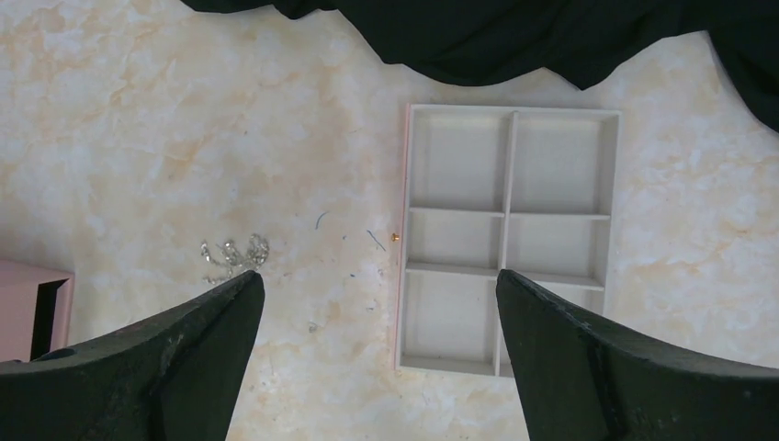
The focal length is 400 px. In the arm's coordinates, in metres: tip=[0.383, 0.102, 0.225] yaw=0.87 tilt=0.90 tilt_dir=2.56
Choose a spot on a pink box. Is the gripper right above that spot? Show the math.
Pink box: pixel (36, 288)
Going straight down, the gripper lands at: (419, 252)
Error right in the picture ~ -0.351 m
Error up in the picture ~ -0.036 m
Picture right, in the arm's axes = (cos(yaw), sin(yaw)) = (cos(0.87), sin(0.87)) = (0.645, 0.764)
Picture up, in the arm's axes = (-sin(yaw), cos(yaw)) = (-0.764, 0.645)
Move = error right * picture right + error up * picture up = -0.351 * (0.645, 0.764) + (-0.036) * (-0.764, 0.645) = (-0.199, -0.291) m
Goal = tip + move = (0.383, 0.102) + (-0.199, -0.291) = (0.184, -0.189) m
Distance to move = sqrt((-0.199)**2 + (-0.291)**2) = 0.353 m
Lined up (within 0.02 m)? 0.353 >= 0.02, so no
